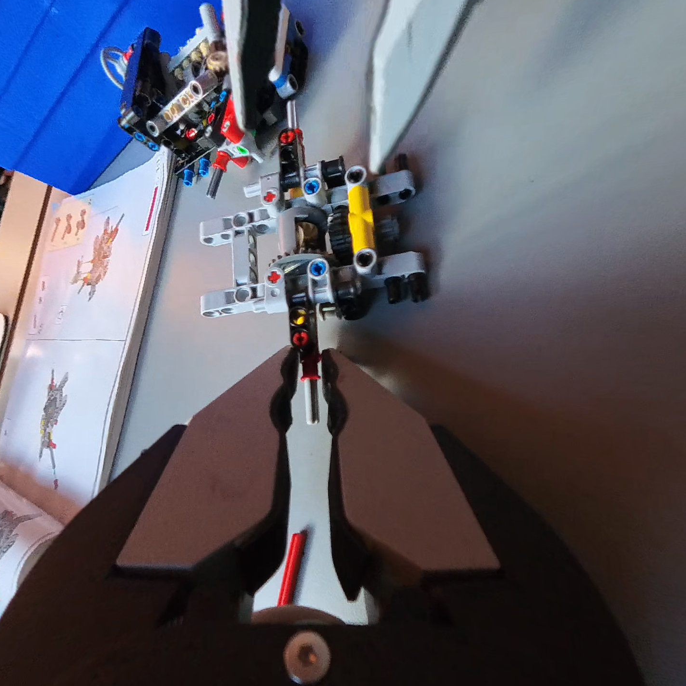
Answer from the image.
I'd like to know how much farther the spot at pixel (340, 136) is than the red-collared grey axle pin at pixel (310, 389) from where the camera is. Report lengths in centimetres. Digits only. 5.4
Tell me which of the spot at pixel (678, 21) and the spot at pixel (39, 318) sits nearer to the lens. spot at pixel (678, 21)
Camera-to-spot at pixel (412, 393) range, in centimetres? Digits only. 13.4
How far away does the spot at pixel (616, 162) sit from the point where this was shot, in centimetres? Digits only. 12.3
Depth to the spot at pixel (461, 133), please. Report lengths in centimetres. Digits only. 15.4
How far is the spot at pixel (678, 21) located from the red-collared grey axle pin at pixel (310, 389), in centimetres? Digits only. 14.6
Length of the straight line joining the spot at pixel (340, 136) and the spot at pixel (443, 100), in centimetres? Digits only. 4.7
What's the distance to the spot at pixel (443, 100) from the camera position, in centimetres? Digits only. 16.2
